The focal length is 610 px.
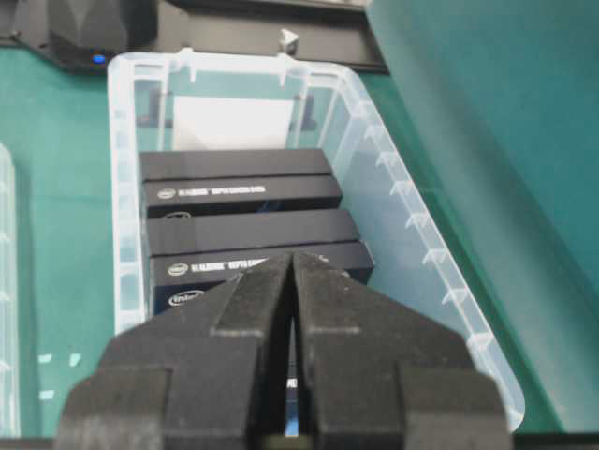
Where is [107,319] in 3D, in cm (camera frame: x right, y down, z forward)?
(-14.4, 6.5, 46.5)

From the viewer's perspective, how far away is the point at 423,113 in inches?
28.99

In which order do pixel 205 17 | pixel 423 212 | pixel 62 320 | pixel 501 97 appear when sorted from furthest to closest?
1. pixel 205 17
2. pixel 501 97
3. pixel 62 320
4. pixel 423 212

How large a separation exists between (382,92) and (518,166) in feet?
0.768

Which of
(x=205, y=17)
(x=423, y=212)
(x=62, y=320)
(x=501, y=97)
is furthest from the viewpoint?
(x=205, y=17)

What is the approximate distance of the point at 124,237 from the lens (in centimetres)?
32.0

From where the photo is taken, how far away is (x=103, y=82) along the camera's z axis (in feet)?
2.206

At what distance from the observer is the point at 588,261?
505 millimetres

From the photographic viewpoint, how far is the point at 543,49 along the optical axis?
0.566m

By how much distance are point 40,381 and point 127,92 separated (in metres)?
0.207

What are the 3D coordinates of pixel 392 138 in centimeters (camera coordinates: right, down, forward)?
(11.2, -11.0, 70.3)

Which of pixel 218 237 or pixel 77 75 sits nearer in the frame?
pixel 218 237

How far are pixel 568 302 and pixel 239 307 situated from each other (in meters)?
0.478

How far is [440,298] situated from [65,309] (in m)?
0.283

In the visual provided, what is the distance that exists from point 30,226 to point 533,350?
1.449 feet

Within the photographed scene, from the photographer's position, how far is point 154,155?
436mm

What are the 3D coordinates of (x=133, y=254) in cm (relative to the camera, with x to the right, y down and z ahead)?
(-8.3, 1.1, 31.2)

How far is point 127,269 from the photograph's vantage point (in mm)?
305

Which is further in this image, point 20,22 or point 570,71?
point 20,22

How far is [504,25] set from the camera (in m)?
0.624

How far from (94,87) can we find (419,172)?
36.7 cm

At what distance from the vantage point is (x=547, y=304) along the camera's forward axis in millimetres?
528

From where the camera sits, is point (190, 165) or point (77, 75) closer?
point (190, 165)
